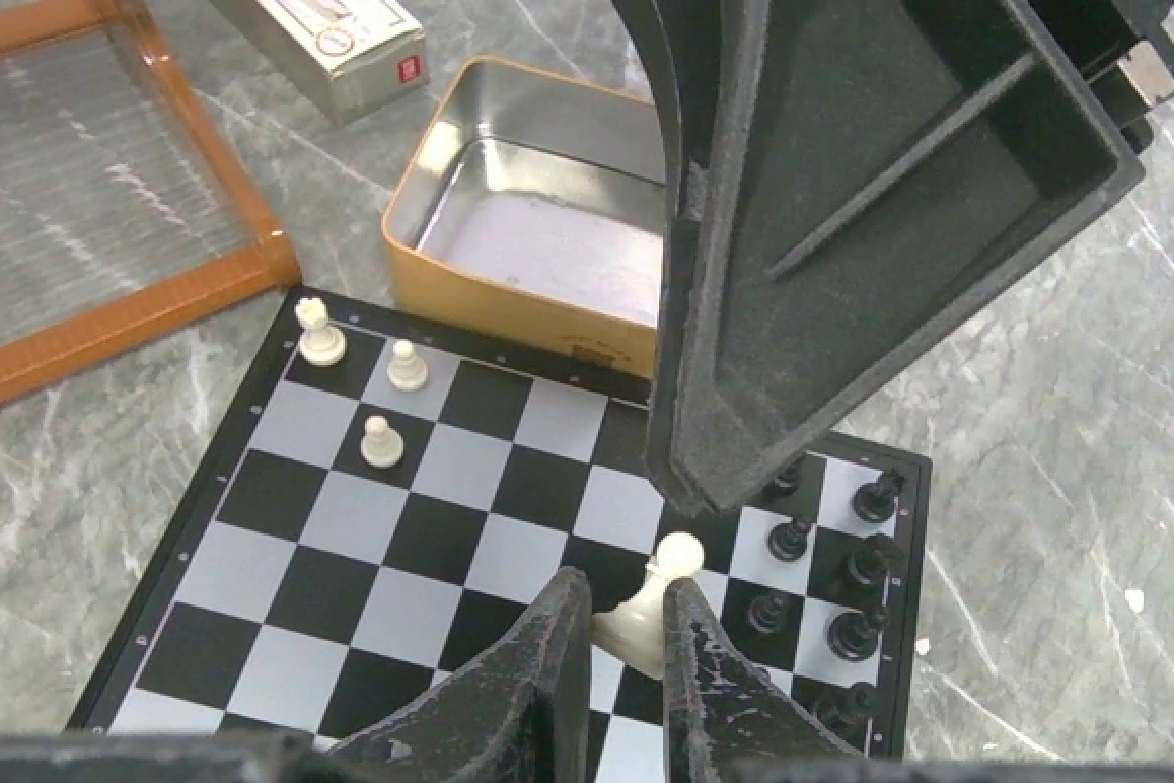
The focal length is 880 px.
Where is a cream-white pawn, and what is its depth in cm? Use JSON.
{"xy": [625, 627], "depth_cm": 14.2}
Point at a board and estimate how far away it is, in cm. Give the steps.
Position in the image: (339, 573)
Edge pixels: (179, 508), (918, 569)
Size in the image = √((918 - 179)² + (569 - 508)²) = 742 px
Real size ≈ 28.8 cm
Distance = focal length × real size / size in the image = 880 × 28.8 / 742 = 34.2 cm
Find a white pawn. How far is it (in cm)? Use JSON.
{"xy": [321, 343], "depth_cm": 34.7}
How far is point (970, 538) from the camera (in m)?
0.39
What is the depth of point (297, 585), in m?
0.32
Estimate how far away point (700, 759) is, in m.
0.08
